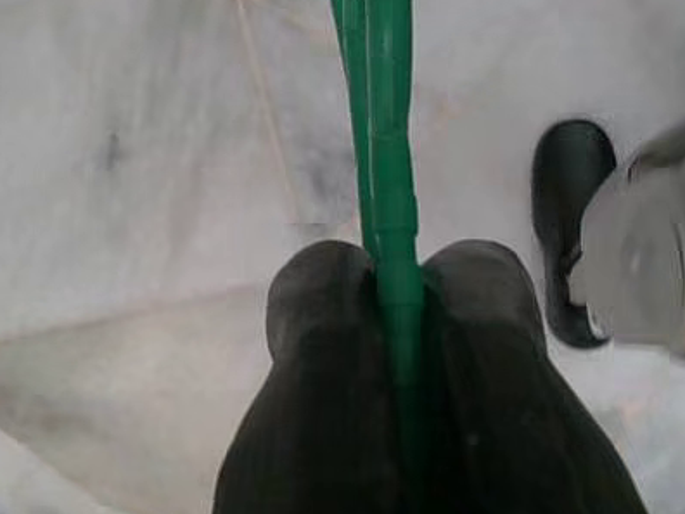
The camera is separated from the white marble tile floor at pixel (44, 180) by 66 cm.
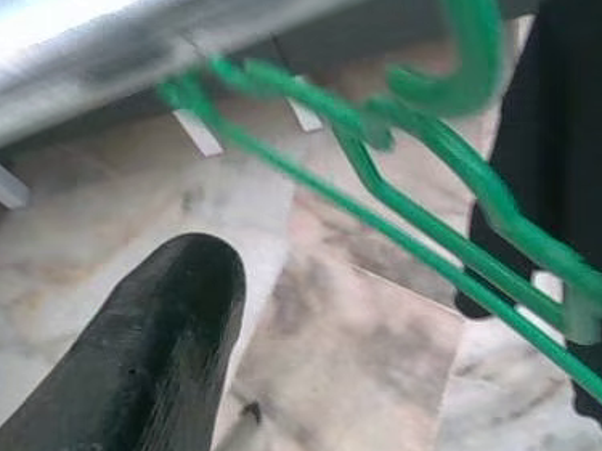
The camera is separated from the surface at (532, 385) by 81 cm.
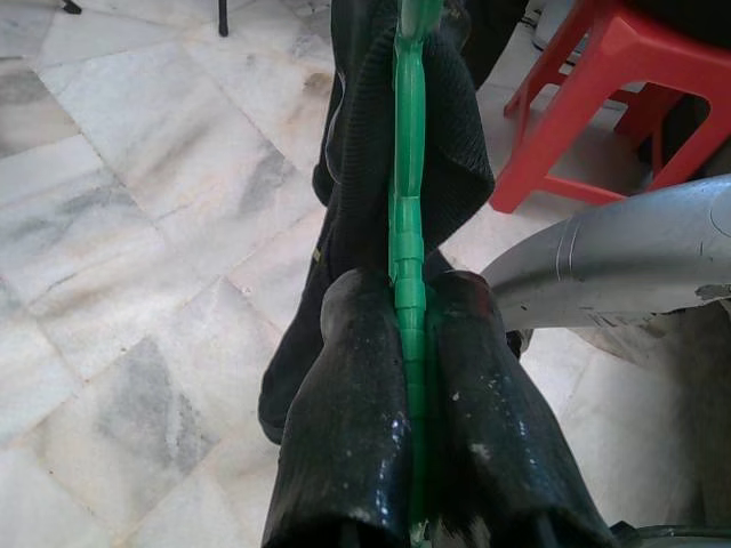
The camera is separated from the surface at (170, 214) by 94 cm.
